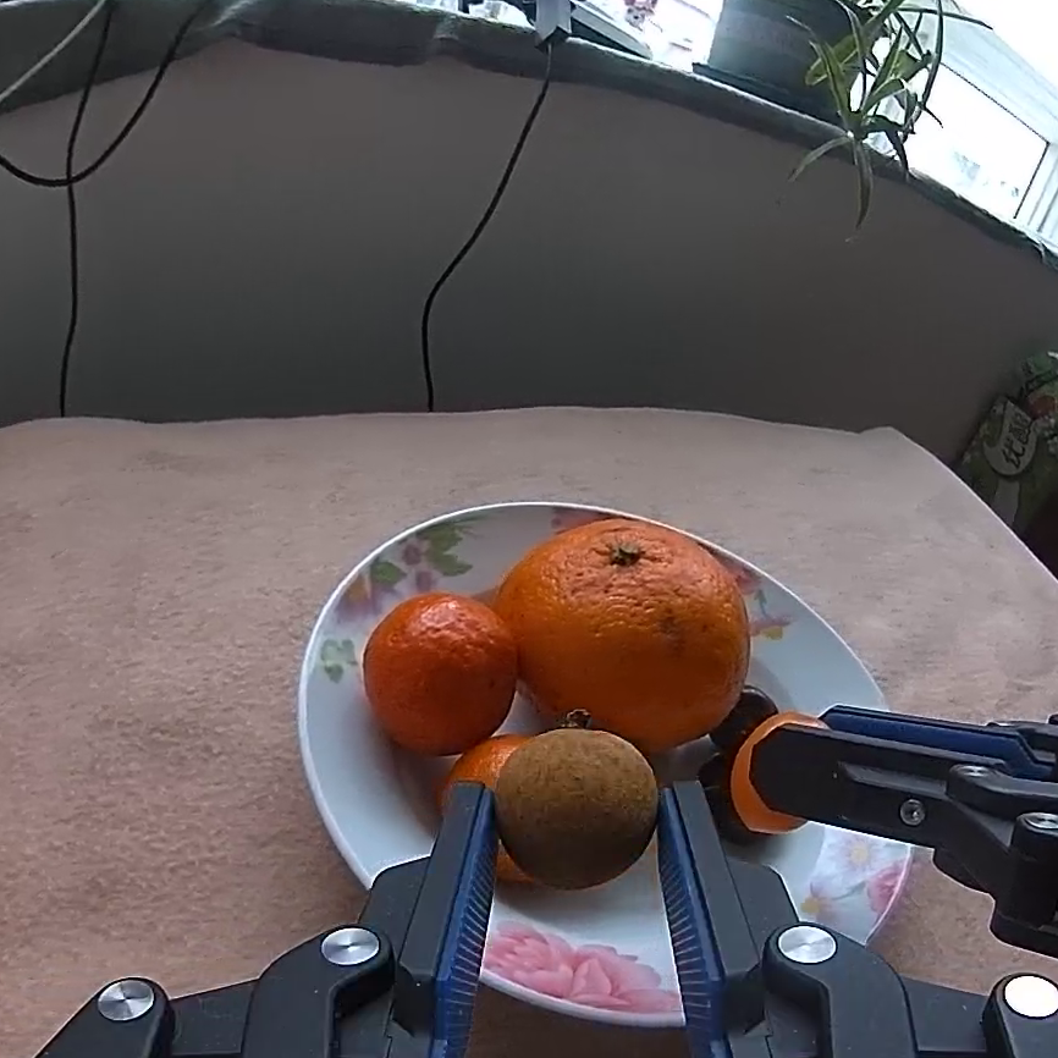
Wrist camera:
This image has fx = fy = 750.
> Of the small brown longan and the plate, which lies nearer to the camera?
small brown longan
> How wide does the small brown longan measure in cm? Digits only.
2.5
